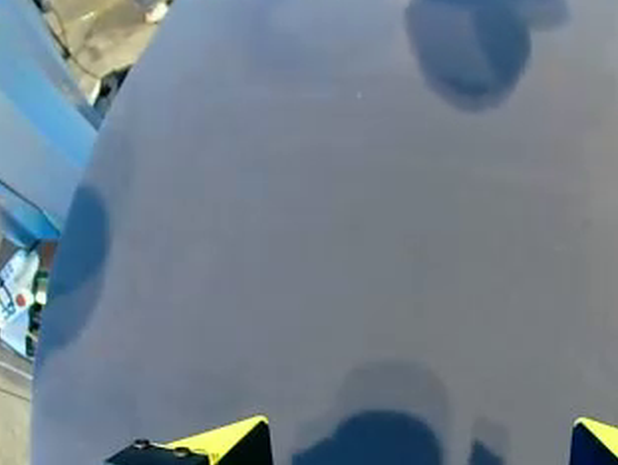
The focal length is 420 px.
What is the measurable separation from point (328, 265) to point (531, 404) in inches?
6.17

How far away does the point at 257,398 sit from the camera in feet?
0.818

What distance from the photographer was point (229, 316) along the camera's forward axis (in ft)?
0.897

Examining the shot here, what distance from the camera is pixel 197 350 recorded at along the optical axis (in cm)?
26.9

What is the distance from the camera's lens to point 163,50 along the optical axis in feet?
1.315

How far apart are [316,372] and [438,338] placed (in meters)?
0.078

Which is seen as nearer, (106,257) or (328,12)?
(106,257)

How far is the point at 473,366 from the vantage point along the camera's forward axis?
0.228 metres

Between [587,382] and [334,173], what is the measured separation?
0.733 feet

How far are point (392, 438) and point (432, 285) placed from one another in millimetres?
99

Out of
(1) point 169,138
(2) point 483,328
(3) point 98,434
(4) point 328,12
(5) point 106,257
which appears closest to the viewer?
(2) point 483,328

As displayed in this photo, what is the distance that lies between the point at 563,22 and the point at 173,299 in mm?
426

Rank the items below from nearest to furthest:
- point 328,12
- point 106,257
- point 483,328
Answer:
point 483,328
point 106,257
point 328,12

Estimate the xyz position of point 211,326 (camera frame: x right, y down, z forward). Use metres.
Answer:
(-0.068, 0.061, 0.274)

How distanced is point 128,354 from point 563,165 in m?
0.349

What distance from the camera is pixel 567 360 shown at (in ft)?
0.704

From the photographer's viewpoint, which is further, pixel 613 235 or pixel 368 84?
pixel 368 84

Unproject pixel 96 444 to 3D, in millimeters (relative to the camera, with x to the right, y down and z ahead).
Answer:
(-173, 148, 260)

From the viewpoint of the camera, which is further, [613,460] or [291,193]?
[291,193]

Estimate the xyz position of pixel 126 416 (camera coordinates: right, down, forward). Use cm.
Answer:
(-14.1, 12.4, 26.3)

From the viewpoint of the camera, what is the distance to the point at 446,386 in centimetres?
22.7

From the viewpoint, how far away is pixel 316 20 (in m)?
0.370

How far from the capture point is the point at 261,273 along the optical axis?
0.920 ft
